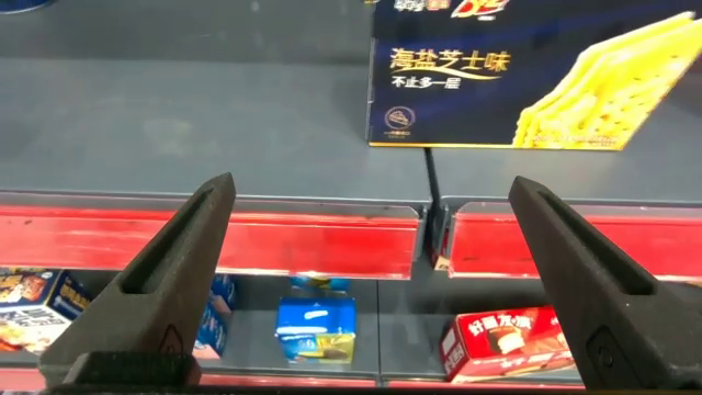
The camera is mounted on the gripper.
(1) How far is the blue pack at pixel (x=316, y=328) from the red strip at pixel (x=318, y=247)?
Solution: Approximately 26.4 cm
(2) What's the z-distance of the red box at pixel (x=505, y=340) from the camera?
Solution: Approximately 45.0 cm
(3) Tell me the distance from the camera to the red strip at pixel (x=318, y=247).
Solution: Approximately 20.9 cm
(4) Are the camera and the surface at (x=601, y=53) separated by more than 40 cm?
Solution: Nope
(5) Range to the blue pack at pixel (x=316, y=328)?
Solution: Approximately 43.7 cm
